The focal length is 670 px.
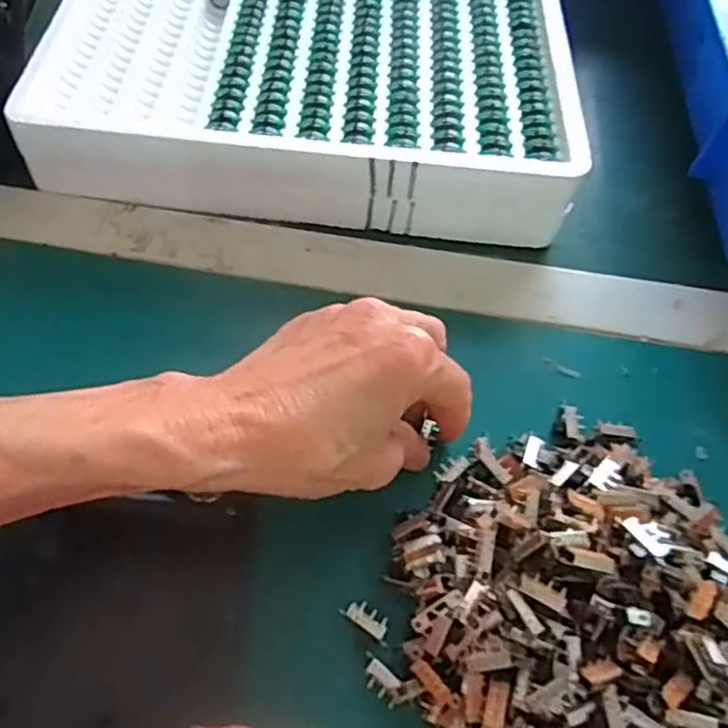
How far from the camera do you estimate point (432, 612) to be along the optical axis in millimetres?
280

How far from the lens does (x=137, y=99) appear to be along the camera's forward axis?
0.366 meters

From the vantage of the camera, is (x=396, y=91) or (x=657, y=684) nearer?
(x=657, y=684)

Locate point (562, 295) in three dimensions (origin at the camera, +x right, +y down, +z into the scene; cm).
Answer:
(10.6, -4.0, 38.7)

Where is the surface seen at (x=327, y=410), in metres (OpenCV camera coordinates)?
(-0.014, 0.016, 0.247)

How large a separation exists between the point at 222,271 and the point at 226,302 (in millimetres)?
19

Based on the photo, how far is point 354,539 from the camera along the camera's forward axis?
0.302m

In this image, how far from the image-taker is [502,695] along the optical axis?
0.272 m

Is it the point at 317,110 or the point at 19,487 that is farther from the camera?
the point at 317,110

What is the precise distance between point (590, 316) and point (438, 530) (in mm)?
153

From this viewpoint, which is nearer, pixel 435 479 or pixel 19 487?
pixel 19 487

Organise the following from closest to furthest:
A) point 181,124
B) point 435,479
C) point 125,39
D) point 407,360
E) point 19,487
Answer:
point 19,487
point 407,360
point 435,479
point 181,124
point 125,39

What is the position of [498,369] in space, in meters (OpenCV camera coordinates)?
(0.067, 0.001, 0.365)

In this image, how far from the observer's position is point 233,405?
0.239 meters

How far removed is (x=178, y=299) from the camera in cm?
36.1

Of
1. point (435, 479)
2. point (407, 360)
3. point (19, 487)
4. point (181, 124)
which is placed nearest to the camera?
point (19, 487)

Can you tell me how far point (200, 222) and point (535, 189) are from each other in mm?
187

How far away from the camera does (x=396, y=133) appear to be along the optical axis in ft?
1.199

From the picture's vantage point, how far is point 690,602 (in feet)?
0.963

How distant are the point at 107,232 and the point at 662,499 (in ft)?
1.000

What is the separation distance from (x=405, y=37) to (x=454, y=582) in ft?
1.040

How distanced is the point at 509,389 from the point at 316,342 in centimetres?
13.5

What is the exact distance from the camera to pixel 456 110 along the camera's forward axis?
0.383m
